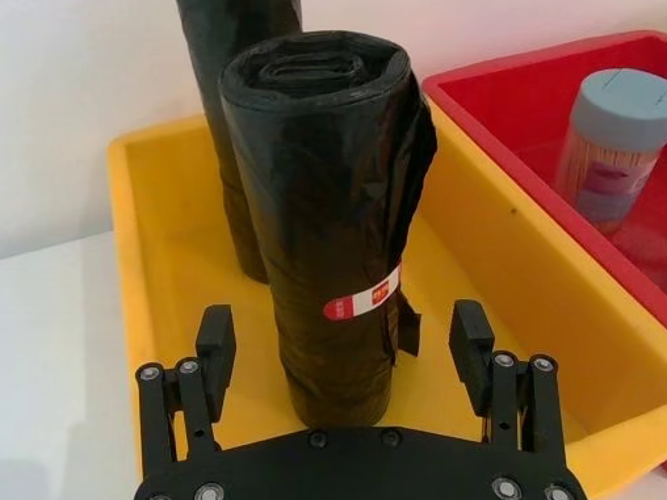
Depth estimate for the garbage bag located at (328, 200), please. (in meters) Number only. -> 0.133
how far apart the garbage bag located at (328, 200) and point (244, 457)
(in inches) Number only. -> 2.5
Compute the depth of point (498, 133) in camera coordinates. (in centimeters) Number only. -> 34.8
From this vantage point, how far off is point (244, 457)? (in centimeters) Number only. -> 11.1
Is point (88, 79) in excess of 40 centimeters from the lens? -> no
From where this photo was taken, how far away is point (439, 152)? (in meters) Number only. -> 0.280
